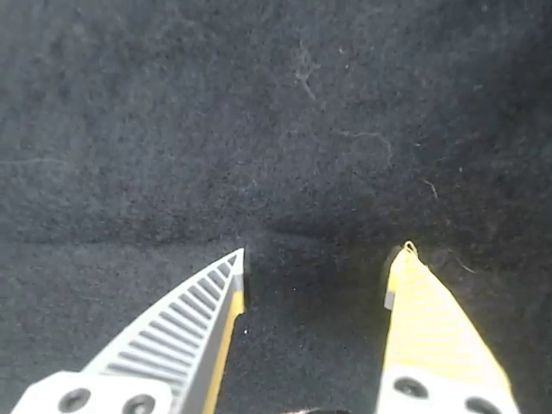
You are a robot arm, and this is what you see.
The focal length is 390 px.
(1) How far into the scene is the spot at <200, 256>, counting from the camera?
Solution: 13.5 cm
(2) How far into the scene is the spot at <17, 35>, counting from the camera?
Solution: 11.7 cm
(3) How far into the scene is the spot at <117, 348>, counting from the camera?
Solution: 8.6 cm
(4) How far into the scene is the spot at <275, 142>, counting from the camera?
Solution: 12.0 cm
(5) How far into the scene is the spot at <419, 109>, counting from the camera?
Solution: 11.4 cm
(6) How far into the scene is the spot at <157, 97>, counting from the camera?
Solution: 11.9 cm
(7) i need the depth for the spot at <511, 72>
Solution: 10.9 cm
